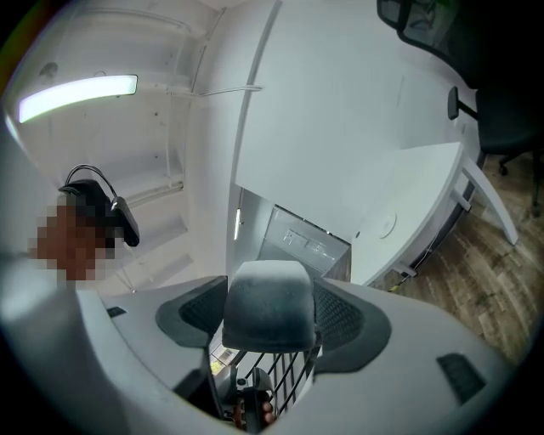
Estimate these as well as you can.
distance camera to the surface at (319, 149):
0.9 m
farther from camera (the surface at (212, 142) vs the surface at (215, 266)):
The surface at (215, 266)
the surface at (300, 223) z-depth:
3.8 m
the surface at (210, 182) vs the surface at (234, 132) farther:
The surface at (210, 182)
